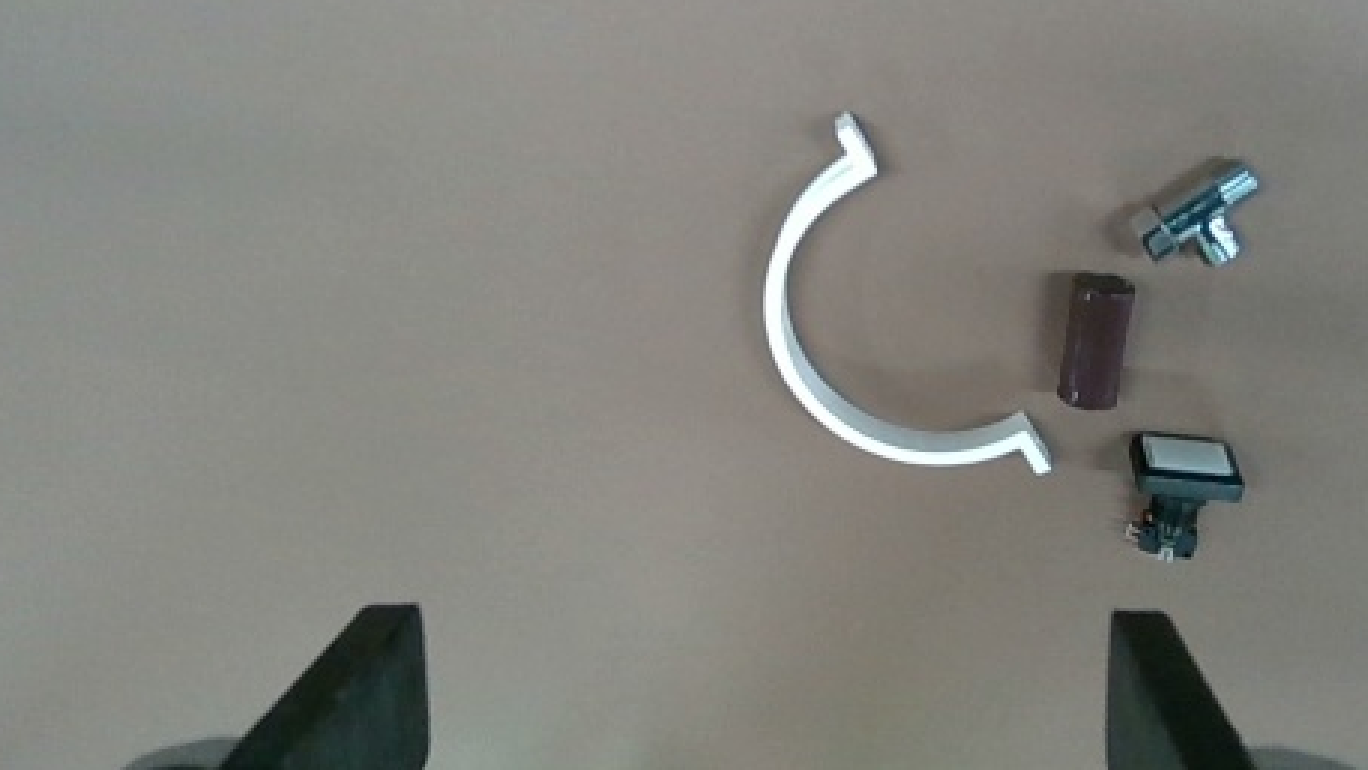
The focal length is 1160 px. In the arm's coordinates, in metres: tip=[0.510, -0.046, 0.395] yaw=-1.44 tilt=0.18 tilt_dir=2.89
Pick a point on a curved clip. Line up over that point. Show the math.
Curved clip: at (1013, 435)
Spot straight below the gripper: (873, 153)
Error right in the image ≈ 0.067 m
Error up in the image ≈ -0.140 m
Image right, in the arm's axes = (cos(yaw), sin(yaw)) = (cos(-1.44), sin(-1.44)) = (0.130, -0.991)
Image up, in the arm's axes = (-sin(yaw), cos(yaw)) = (0.991, 0.130)
Move = error right * image right + error up * image up = 0.067 * (0.130, -0.991) + (-0.140) * (0.991, 0.130) = (-0.130, -0.085) m
Goal = tip + move = (0.510, -0.046) + (-0.130, -0.085) = (0.380, -0.131) m
Distance to move = sqrt((-0.130)^2 + (-0.085)^2) = 0.155 m
Lined up before the move (within 0.02 m)? 0.155 >= 0.02, so no
